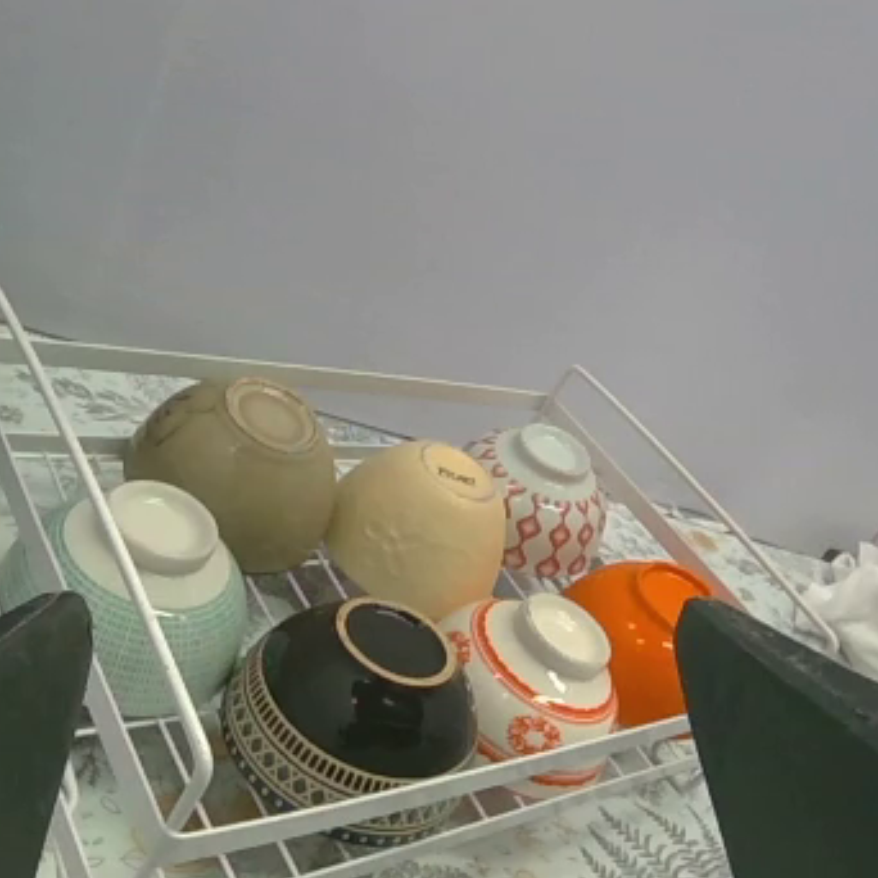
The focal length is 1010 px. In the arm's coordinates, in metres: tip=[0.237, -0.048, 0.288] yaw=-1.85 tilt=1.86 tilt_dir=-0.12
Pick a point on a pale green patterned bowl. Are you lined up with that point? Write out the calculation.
Pale green patterned bowl: pixel (186, 566)
Where the gripper would land if lowered vertically: below the image
Error right in the image ≈ -0.009 m
Error up in the image ≈ 0.212 m
Image right, in the arm's axes = (cos(yaw), sin(yaw)) = (cos(-1.85), sin(-1.85)) = (-0.276, -0.961)
Image up, in the arm's axes = (-sin(yaw), cos(yaw)) = (0.961, -0.276)
Move = error right × image right + error up × image up = -0.009 × (-0.276, -0.961) + 0.212 × (0.961, -0.276) = (0.206, -0.050) m
New position = tip + move = (0.237, -0.048) + (0.206, -0.050) = (0.443, -0.098) m
Distance to move = √(0.206² + (-0.050)²) = 0.212 m
Lined up (within 0.02 m)? 0.212 ≥ 0.02, so no
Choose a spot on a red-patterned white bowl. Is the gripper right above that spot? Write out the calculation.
Red-patterned white bowl: pixel (532, 655)
Where the gripper would land if lowered vertically: below the image
Error right in the image ≈ 0.159 m
Error up in the image ≈ 0.248 m
Image right, in the arm's axes = (cos(yaw), sin(yaw)) = (cos(-1.85), sin(-1.85)) = (-0.276, -0.961)
Image up, in the arm's axes = (-sin(yaw), cos(yaw)) = (0.961, -0.276)
Move = error right × image right + error up × image up = 0.159 × (-0.276, -0.961) + 0.248 × (0.961, -0.276) = (0.194, -0.221) m
New position = tip + move = (0.237, -0.048) + (0.194, -0.221) = (0.431, -0.269) m
Distance to move = √(0.194² + (-0.221)²) = 0.294 m
Lined up (within 0.02 m)? 0.294 ≥ 0.02, so no
